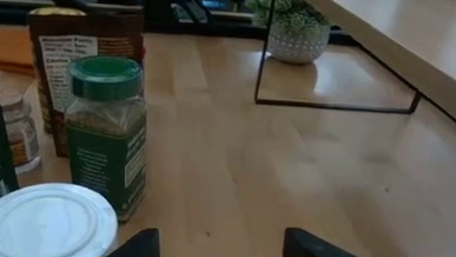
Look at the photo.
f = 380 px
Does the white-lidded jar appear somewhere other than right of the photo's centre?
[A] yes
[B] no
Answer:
A
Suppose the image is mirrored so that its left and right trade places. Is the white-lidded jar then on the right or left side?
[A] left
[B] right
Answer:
B
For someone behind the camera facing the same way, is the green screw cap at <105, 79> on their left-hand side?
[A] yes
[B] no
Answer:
A
